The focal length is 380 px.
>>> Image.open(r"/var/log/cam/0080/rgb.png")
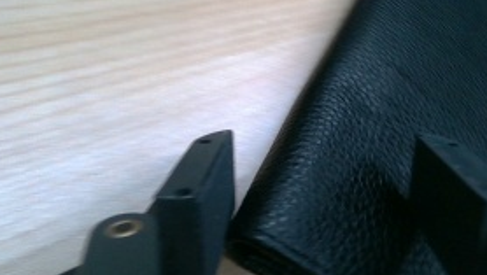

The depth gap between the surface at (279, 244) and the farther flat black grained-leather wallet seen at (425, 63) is 6.0 centimeters.
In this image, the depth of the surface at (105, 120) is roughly 11.5 centimeters.
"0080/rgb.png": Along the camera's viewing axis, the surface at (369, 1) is 16.1 centimeters out.
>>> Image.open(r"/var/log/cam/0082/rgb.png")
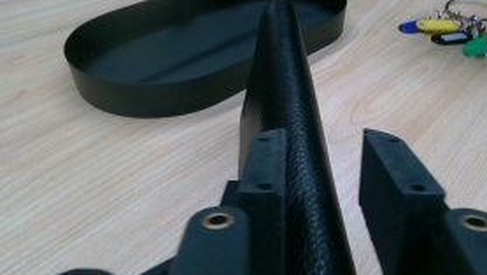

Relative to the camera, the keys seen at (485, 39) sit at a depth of 37.6 centimeters.
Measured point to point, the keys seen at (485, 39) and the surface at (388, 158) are 38.2 centimeters apart.
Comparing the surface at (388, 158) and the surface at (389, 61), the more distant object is the surface at (389, 61).
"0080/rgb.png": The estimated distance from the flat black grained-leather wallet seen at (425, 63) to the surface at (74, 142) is 12.6 centimeters.
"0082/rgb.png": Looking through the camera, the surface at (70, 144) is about 28.0 centimeters away.
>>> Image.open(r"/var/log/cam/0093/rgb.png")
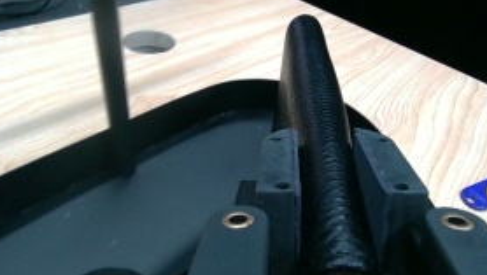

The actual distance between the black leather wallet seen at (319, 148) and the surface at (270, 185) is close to 3.2 centimeters.
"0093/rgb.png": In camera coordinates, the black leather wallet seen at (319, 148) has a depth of 10.6 centimeters.
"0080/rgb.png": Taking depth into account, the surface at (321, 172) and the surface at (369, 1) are 10.1 centimeters apart.
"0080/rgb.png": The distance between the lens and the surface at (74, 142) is 11.0 centimeters.
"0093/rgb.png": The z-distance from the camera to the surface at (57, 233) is 21.4 centimeters.
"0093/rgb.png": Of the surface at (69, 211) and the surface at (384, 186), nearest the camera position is the surface at (384, 186).
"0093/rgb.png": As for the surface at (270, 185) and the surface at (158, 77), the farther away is the surface at (158, 77).
